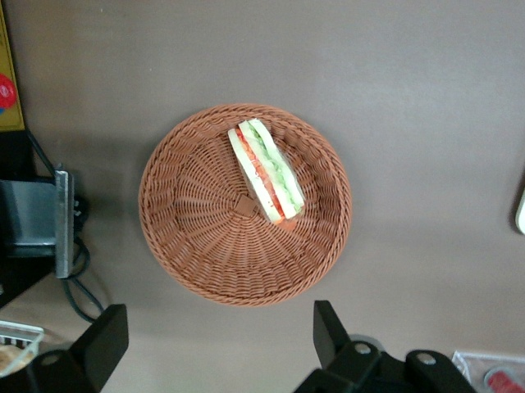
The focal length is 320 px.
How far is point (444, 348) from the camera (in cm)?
55.8
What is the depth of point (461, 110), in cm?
44.8
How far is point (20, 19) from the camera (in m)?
0.425
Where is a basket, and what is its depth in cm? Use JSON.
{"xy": [198, 246], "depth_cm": 49.8}
